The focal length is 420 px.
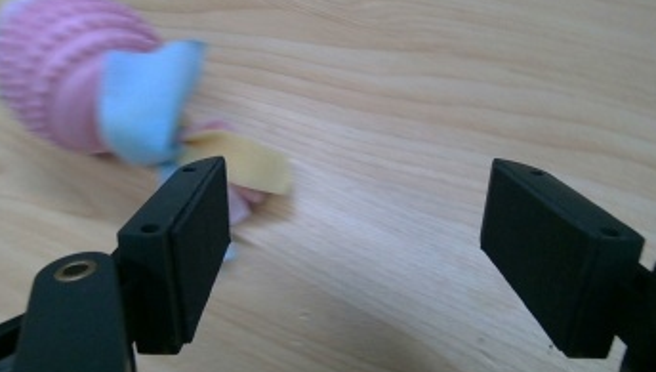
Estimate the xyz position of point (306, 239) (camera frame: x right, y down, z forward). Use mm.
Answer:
(-8, 19, 150)

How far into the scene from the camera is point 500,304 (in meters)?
0.140

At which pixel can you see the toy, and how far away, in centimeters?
(69, 73), 12.2 centimeters

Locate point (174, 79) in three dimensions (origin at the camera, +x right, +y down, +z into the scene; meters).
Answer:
(-0.046, -0.032, 0.123)

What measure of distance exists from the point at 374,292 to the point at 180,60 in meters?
0.098

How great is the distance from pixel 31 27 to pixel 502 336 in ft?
0.588

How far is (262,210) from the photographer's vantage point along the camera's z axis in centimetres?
15.5

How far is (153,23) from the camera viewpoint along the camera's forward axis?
20.5 cm

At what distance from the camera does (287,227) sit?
0.152 m

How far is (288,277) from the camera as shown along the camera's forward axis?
0.143 m

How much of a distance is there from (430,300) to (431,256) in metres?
0.016

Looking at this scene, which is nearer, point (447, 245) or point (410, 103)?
point (447, 245)

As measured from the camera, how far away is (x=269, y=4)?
0.213 metres

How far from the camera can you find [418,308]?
0.457 feet

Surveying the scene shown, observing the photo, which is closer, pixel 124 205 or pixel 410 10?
pixel 124 205

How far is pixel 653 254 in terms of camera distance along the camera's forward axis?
150 millimetres

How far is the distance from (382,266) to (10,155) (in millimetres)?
156

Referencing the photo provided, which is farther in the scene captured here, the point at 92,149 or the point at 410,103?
the point at 410,103
